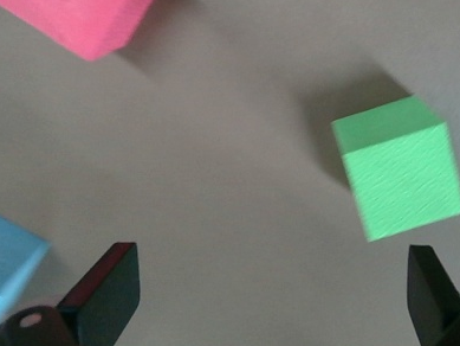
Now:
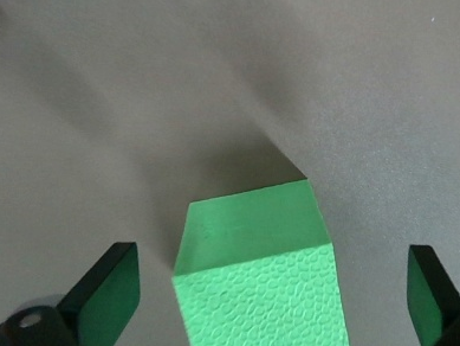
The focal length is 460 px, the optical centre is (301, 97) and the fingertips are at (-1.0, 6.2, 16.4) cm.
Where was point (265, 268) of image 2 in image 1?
[401, 144]
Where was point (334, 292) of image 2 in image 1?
[448, 157]
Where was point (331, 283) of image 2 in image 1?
[446, 151]
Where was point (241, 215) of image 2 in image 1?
[375, 119]
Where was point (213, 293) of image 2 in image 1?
[368, 164]
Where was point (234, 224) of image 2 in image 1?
[371, 126]
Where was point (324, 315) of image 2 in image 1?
[443, 174]
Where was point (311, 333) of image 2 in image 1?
[436, 187]
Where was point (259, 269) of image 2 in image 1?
[397, 146]
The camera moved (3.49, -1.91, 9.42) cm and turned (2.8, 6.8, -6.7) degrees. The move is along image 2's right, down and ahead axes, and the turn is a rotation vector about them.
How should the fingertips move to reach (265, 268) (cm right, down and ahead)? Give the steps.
Match in image 1: (401, 144)
Lens distortion: small
Corrected for the turn = (401, 144) rotated by (-2.8, -6.8, 6.7) degrees = (338, 174)
Disparity in y = 174 − 268 = -94 px
Pixels from centre = 174 − 97 = 77 px
Depth = (focal length × move down − pixels from centre × move ahead) / disparity = (460 × (-1.91) − 77 × 9.42) / (-94) = (-878.6 − 725.34) / (-94) = -1603.94 / (-94) = 17.1 cm
Right of the camera = (x − centre x) × depth / focal length = (265 − 301) × 17.1 / 460 = -1.3 cm
Down from the camera = (y − centre y) × depth / focal length = (268 − 97) × 17.1 / 460 = 6.4 cm
From the fingertips = (right, down, depth) − fingertips = (-1.3, 6.4, 17.1) − (-1.0, 6.2, 16.4) = (-0.3, 0.2, 0.7) cm
Between the fingers? maybe
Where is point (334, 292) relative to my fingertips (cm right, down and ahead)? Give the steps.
Match in image 1: (448, 157)
Lens distortion: small
Corrected for the turn = (448, 157) rotated by (-2.8, -6.8, 6.7) degrees = (382, 191)
Disparity in y = 191 − 292 = -101 px
Pixels from centre = 191 − 97 = 94 px
Depth = (focal length × move down − pixels from centre × move ahead) / disparity = (460 × (-1.91) − 94 × 9.42) / (-101) = (-878.6 − 885.48) / (-101) = -1764.08 / (-101) = 17.5 cm
Right of the camera = (x − centre x) × depth / focal length = (334 − 301) × 17.5 / 460 = 1.3 cm
Down from the camera = (y − centre y) × depth / focal length = (292 − 97) × 17.5 / 460 = 7.4 cm
From the fingertips = (right, down, depth) − fingertips = (1.3, 7.4, 17.5) − (-1.0, 6.2, 16.4) = (2.3, 1.2, 1.1) cm
Between the fingers? maybe
